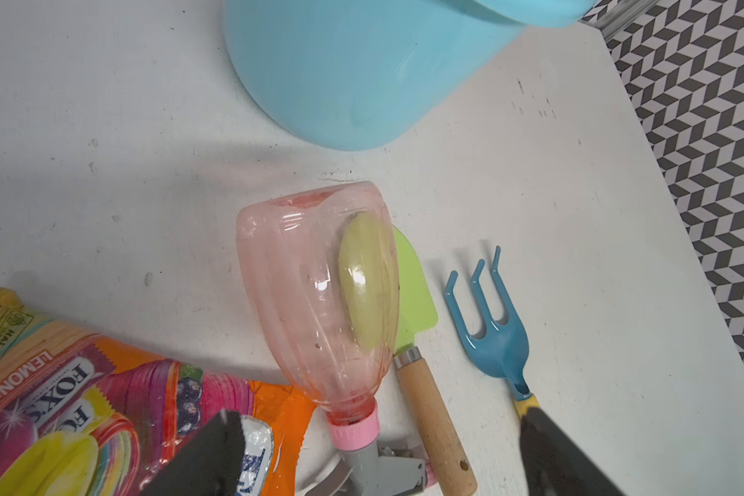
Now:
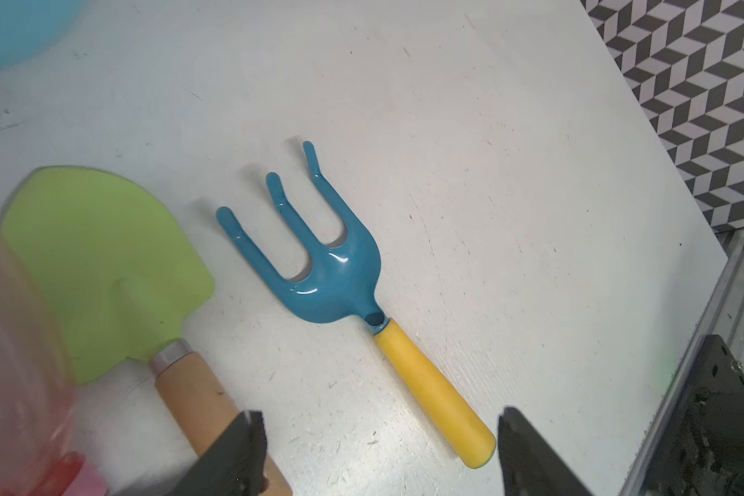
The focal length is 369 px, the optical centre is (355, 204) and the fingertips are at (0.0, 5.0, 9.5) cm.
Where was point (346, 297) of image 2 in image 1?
[501, 363]
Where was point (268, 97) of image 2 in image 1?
[473, 207]
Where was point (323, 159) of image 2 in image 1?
[500, 261]
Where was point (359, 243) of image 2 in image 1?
[516, 330]
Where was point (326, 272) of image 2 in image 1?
[492, 340]
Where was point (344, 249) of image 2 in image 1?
[505, 329]
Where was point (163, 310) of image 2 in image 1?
[407, 323]
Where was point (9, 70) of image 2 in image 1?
[358, 151]
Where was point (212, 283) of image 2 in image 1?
[436, 319]
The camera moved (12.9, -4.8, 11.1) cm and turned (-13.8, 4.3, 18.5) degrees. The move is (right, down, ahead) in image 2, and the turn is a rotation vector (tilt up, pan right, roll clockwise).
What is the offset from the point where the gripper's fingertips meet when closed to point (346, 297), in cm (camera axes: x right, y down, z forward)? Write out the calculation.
Match in image 1: (501, 363)
Lens distortion: small
Corrected for the turn = (501, 363) rotated by (13.8, -4.3, -18.5) degrees = (489, 220)
Shift in x = 489 − 346 = 143 px
Pixels from centre = 489 − 355 = 134 px
Depth = (focal length × move right − pixels from centre × move ahead) ÷ shift = (369 × 12.9 − 134 × 11.1) ÷ 143 = (4760.1 − 1487.4) ÷ 143 = 3272.7 ÷ 143 = 22.9 cm
Right of the camera ≈ -0.6 cm
Down from the camera ≈ 5.4 cm
From the fingertips = (right, down, depth) − fingertips = (-0.6, 5.4, 22.9) − (0.0, 5.0, 9.5) = (-0.6, 0.4, 13.4) cm
If I closed now, would that point be between the fingertips? no
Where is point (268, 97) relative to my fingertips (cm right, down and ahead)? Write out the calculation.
Match in image 1: (473, 207)
Lens distortion: small
Corrected for the turn = (473, 207) rotated by (13.8, -4.3, -18.5) degrees = (428, 84)
Shift in x = 428 − 268 = 160 px
Pixels from centre = 428 − 355 = 73 px
Depth = (focal length × move right − pixels from centre × move ahead) ÷ shift = (369 × 12.9 − 73 × 11.1) ÷ 160 = (4760.1 − 810.3) ÷ 160 = 3949.8 ÷ 160 = 24.7 cm
Right of the camera ≈ -5.8 cm
Down from the camera ≈ -6.7 cm
From the fingertips = (right, down, depth) − fingertips = (-5.8, -6.7, 24.7) − (0.0, 5.0, 9.5) = (-5.8, -11.7, 15.2) cm
If I closed now, would that point be between the fingertips? no
